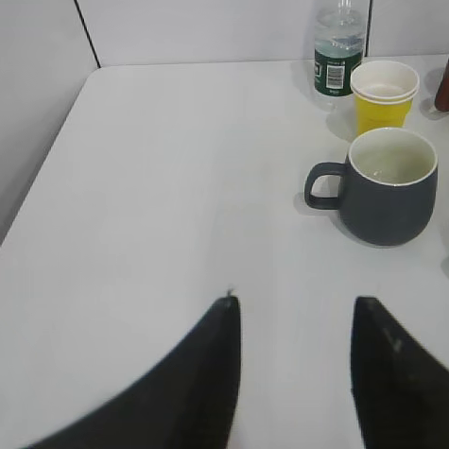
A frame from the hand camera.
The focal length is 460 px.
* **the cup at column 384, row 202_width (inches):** 3.6
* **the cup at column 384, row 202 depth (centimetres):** 39.7
